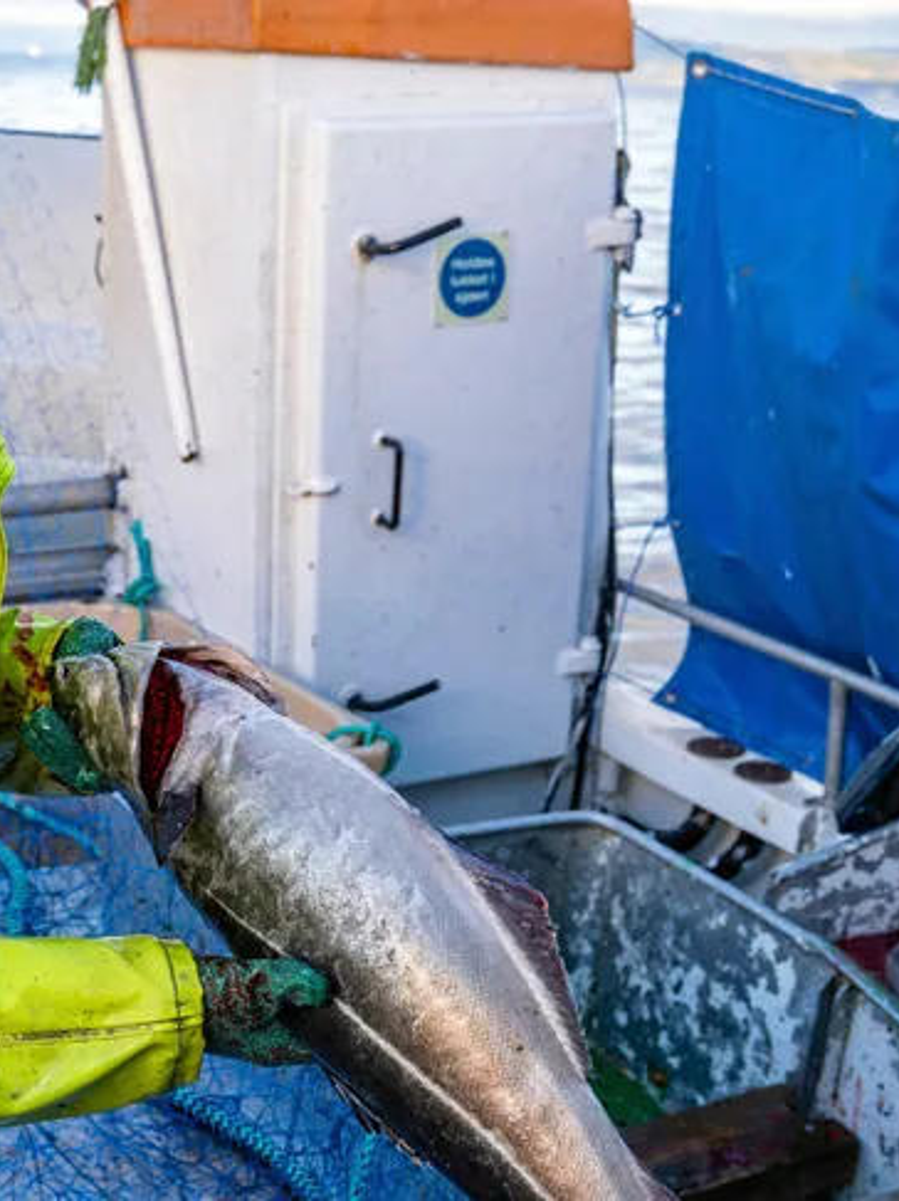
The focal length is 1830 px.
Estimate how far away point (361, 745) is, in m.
4.117
